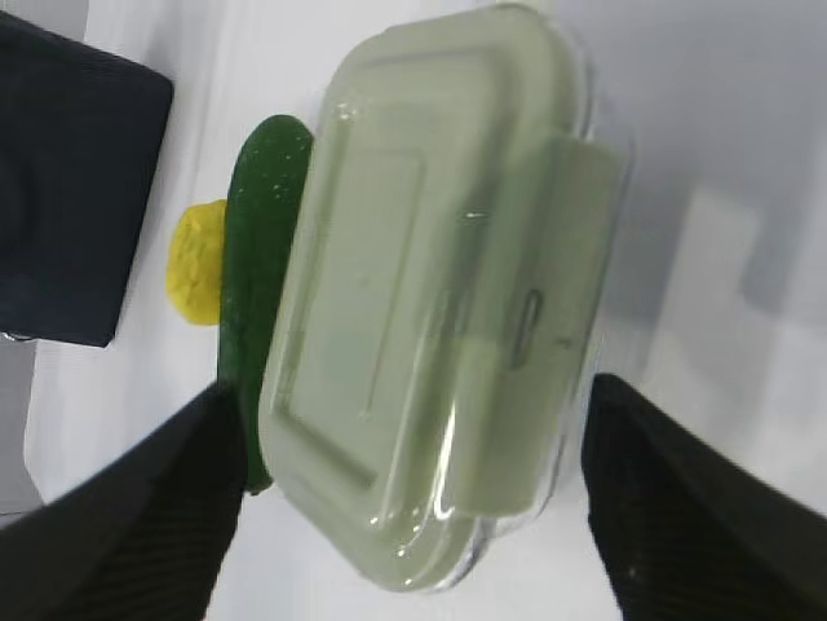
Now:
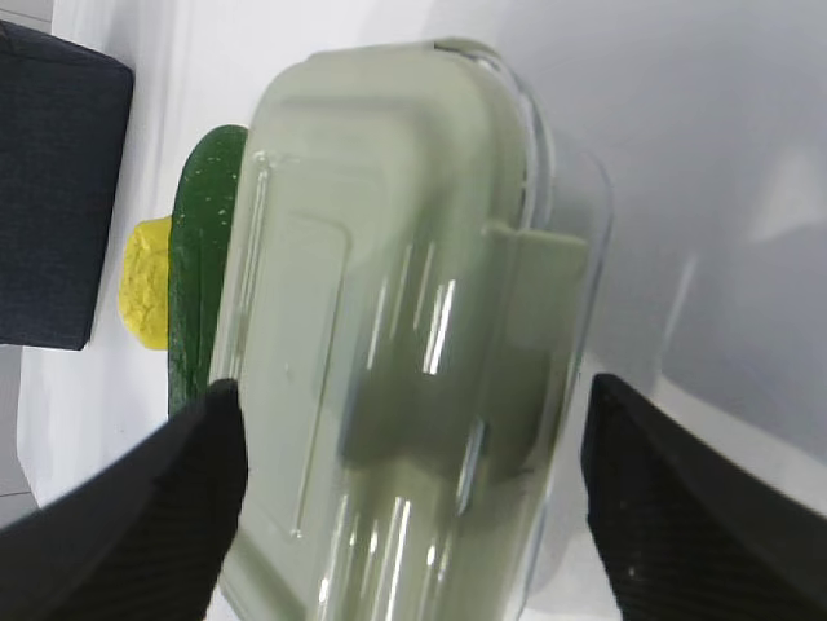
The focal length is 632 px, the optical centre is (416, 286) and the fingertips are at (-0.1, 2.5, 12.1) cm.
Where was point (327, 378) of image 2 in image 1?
[402, 276]
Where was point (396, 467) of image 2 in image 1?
[460, 340]
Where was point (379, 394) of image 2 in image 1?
[449, 278]
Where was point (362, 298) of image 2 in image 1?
[432, 205]
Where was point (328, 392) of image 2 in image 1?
[403, 287]
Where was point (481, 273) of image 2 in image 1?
[540, 168]
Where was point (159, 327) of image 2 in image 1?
[204, 301]
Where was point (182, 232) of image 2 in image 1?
[240, 204]
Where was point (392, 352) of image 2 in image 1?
[461, 243]
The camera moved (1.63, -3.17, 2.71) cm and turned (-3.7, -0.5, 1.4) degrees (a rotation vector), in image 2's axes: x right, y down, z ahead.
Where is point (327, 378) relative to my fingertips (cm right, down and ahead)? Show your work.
Match in image 1: (402, 276)
Lens distortion: small
Corrected for the turn = (402, 276) rotated by (3.7, 0.5, -1.4) degrees = (407, 235)
Shift in y = 235 - 378 = -143 px
Pixels from centre = 235 - 286 = -51 px
Depth = (focal length × move down - pixels from centre × move ahead) / shift = (632 × (-3.17) - (-51) × 2.71) / (-143) = (-2003.44 - (-138.21)) / (-143) = -1865.23 / (-143) = 13.0 cm
Right of the camera = (x - centre x) × depth / focal length = (327 - 416) × 13.0 / 632 = -1.8 cm
Down from the camera = (y - centre y) × depth / focal length = (378 - 286) × 13.0 / 632 = 1.9 cm
Offset = (right, down, depth) - fingertips = (-1.8, 1.9, 13.0) - (-0.1, 2.5, 12.1) = (-1.7, -0.6, 0.9) cm
Between the fingers? maybe
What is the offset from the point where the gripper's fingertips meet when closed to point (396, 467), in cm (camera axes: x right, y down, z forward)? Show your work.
Match in image 1: (460, 340)
Lens distortion: small
Corrected for the turn = (460, 340) rotated by (3.7, 0.5, -1.4) degrees = (466, 298)
Shift in y = 298 - 467 = -169 px
Pixels from centre = 298 - 286 = 12 px
Depth = (focal length × move down - pixels from centre × move ahead) / shift = (632 × (-3.17) - 12 × 2.71) / (-169) = (-2003.44 - 32.52) / (-169) = -2035.96 / (-169) = 12.0 cm
Right of the camera = (x - centre x) × depth / focal length = (396 - 416) × 12.0 / 632 = -0.4 cm
Down from the camera = (y - centre y) × depth / focal length = (467 - 286) × 12.0 / 632 = 3.4 cm
Offset = (right, down, depth) - fingertips = (-0.4, 3.4, 12.0) - (-0.1, 2.5, 12.1) = (-0.3, 0.9, -0.1) cm
Between the fingers? yes
